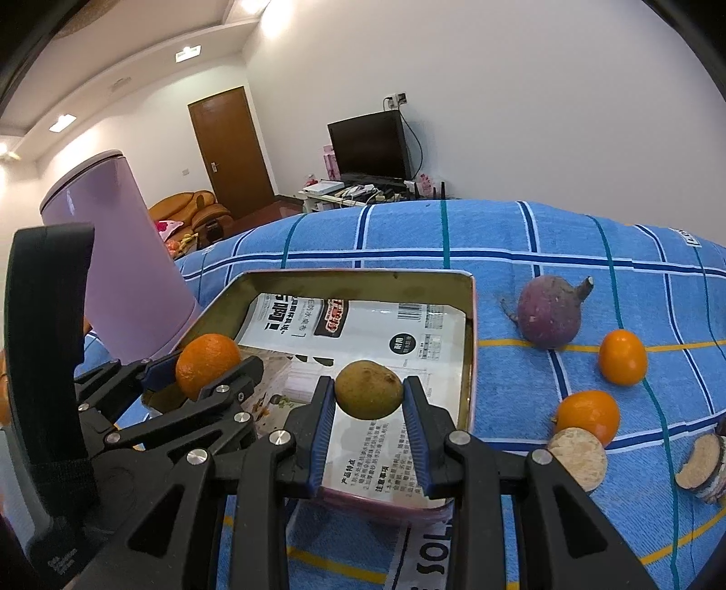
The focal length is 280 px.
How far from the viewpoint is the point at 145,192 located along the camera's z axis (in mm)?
2713

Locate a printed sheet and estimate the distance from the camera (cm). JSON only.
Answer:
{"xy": [386, 331], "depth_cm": 21.1}

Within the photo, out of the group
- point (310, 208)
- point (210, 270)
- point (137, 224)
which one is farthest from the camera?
point (310, 208)

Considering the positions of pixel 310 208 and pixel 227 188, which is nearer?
pixel 310 208

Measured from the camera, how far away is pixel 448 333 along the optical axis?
0.650 ft

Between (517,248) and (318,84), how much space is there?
99.42 inches

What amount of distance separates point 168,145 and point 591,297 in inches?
177.46

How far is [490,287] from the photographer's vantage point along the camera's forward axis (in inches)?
8.22

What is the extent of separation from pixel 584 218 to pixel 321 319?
0.863 ft

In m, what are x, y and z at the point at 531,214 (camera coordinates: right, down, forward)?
(0.148, -0.089, 0.208)

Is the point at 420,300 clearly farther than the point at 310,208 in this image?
No

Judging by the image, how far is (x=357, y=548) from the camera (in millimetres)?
99

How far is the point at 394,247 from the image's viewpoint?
0.24 m

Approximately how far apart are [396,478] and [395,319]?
0.12 m

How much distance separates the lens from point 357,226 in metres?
0.26

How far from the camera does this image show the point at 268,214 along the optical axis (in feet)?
11.42

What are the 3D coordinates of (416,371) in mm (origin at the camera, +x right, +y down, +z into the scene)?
(33, 38, 180)

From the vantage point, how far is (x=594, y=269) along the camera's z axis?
177mm
